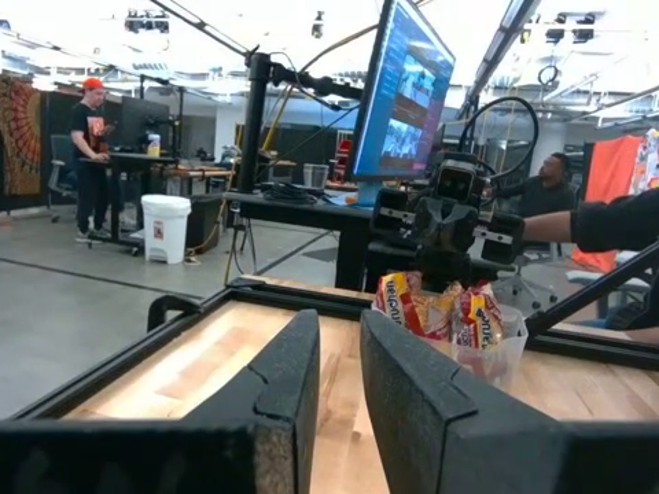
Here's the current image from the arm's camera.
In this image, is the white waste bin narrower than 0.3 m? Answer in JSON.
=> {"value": false}
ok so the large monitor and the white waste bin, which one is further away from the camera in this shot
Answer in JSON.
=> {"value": "white waste bin"}
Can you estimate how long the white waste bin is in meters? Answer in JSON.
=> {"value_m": 0.61}
